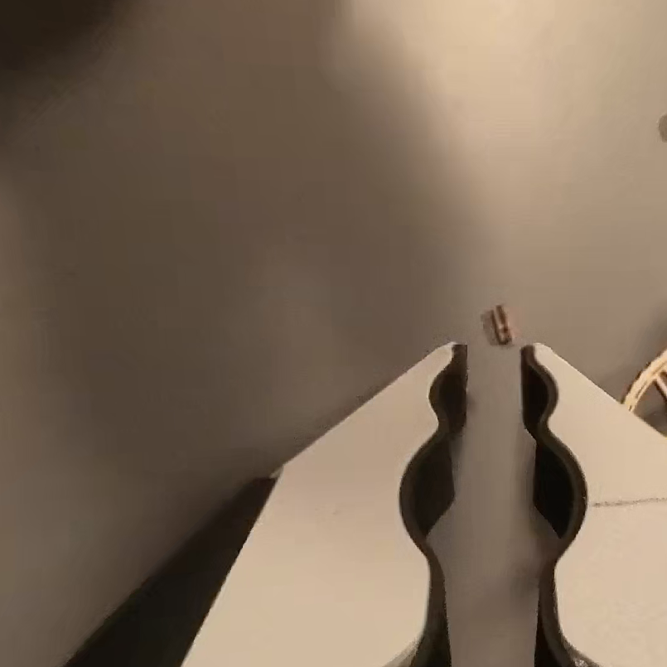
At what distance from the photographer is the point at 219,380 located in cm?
17.7

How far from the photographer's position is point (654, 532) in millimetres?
76

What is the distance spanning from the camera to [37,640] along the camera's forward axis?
0.565 ft

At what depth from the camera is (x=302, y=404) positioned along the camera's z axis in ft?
0.560

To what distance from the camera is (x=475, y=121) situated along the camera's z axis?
177 millimetres

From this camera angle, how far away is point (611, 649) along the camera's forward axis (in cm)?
6.3

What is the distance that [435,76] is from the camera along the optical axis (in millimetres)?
182

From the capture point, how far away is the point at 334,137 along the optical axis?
0.605ft

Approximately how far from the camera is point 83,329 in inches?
7.37
